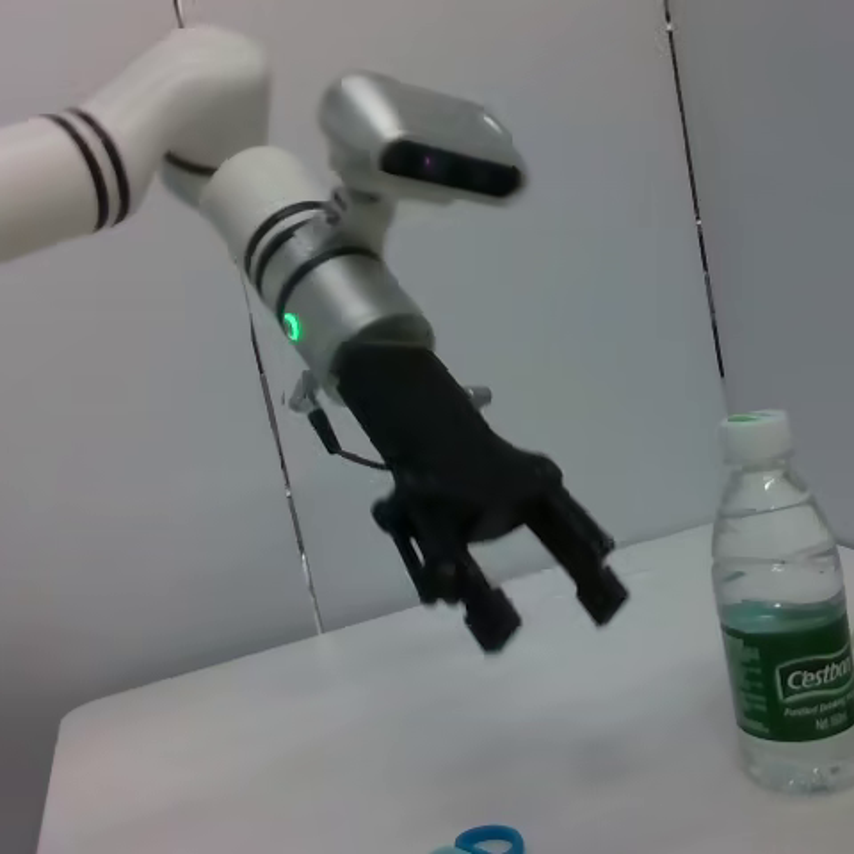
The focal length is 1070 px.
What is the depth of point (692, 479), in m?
1.01
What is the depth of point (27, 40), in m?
0.80
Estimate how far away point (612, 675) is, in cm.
70.3
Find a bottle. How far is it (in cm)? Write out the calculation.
Pixel: (780, 579)
Endpoints: (756, 413), (806, 793)
Apparent size = sqrt((806 - 756)^2 + (793 - 413)^2) = 383 px
True size: about 17.8 cm
Distance from the camera = focal length * true size / apparent size = 1070 * 17.8 / 383 = 49.7 cm
